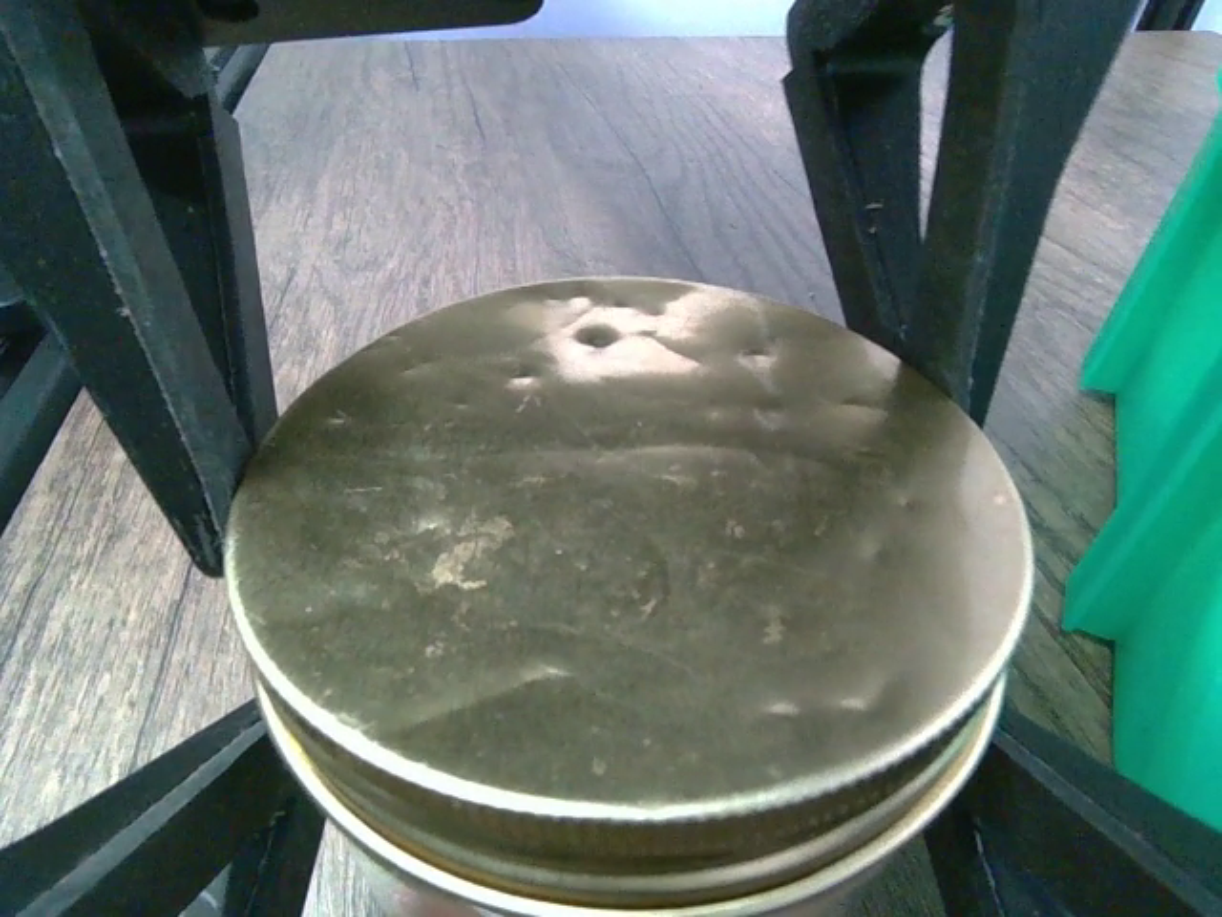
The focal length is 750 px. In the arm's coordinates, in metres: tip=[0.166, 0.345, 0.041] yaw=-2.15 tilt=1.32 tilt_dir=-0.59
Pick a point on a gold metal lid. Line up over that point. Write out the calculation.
Gold metal lid: at (617, 572)
Going straight down, the gripper lands at: (619, 727)
Gap right in the image ≈ -0.001 m
Gap up in the image ≈ -0.007 m, after correcting for the viewing angle (in raw pixels, the point is above the landing spot)
Image right, in the arm's axes = (cos(yaw), sin(yaw)) = (cos(-2.15), sin(-2.15)) = (-0.547, -0.837)
Image up, in the arm's axes = (-sin(yaw), cos(yaw)) = (0.837, -0.547)
Move = gap right · image right + gap up · image up = -0.001 · (-0.547, -0.837) + (-0.007) · (0.837, -0.547) = (-0.005, 0.005) m
New position = tip + move = (0.166, 0.345) + (-0.005, 0.005) = (0.161, 0.350) m
Length of the move = √((-0.005)² + 0.005²) = 0.007 m
Lined up to begin with (within 0.02 m)? 0.007 < 0.02, so yes
